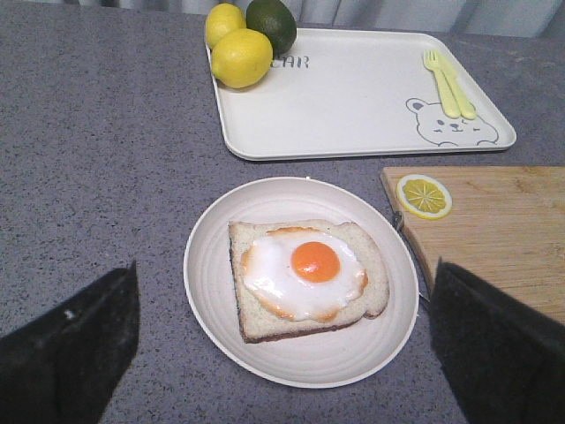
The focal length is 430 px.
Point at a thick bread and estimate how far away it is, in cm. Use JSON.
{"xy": [259, 326], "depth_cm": 33.4}
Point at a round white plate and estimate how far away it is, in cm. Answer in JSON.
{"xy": [327, 359], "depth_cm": 33.8}
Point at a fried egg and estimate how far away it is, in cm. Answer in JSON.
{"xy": [303, 273], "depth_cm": 36.0}
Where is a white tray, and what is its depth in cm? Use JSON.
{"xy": [350, 93], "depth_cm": 58.4}
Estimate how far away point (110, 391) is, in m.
0.089
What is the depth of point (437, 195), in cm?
45.9
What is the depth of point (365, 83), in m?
0.605
